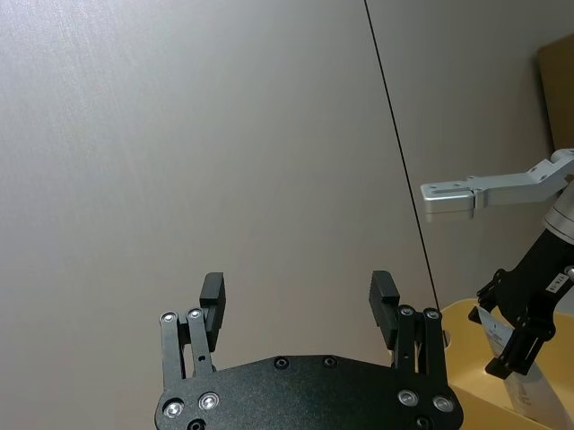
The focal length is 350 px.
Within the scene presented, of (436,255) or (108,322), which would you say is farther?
(436,255)

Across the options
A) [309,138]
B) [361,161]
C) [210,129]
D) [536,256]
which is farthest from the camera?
[361,161]

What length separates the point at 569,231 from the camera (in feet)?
0.99

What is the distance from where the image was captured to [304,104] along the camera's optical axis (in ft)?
1.58

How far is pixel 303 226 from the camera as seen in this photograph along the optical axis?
0.47 metres

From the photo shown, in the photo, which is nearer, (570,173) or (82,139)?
(570,173)

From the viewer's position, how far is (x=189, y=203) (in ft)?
1.33

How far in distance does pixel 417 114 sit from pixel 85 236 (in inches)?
20.27

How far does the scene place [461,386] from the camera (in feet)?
1.79

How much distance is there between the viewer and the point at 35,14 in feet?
1.11

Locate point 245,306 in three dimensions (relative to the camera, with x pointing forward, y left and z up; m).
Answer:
(0.432, 0.050, -0.111)

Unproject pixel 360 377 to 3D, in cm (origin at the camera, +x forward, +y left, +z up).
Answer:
(12.2, -2.6, -5.6)

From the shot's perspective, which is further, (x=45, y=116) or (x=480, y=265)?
(x=480, y=265)

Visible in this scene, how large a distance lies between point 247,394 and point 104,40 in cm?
39.0

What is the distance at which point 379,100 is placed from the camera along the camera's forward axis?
1.789ft

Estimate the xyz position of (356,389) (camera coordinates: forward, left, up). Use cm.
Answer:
(11.8, -2.4, -5.8)

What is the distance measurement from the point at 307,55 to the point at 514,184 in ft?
1.04

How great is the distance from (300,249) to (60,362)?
28.9 cm

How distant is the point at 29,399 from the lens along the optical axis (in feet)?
1.07

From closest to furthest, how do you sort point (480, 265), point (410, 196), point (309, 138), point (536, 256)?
point (536, 256), point (309, 138), point (410, 196), point (480, 265)

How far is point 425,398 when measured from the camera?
4.53 inches

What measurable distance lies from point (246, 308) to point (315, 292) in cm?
10.1

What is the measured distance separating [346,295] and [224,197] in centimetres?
22.5
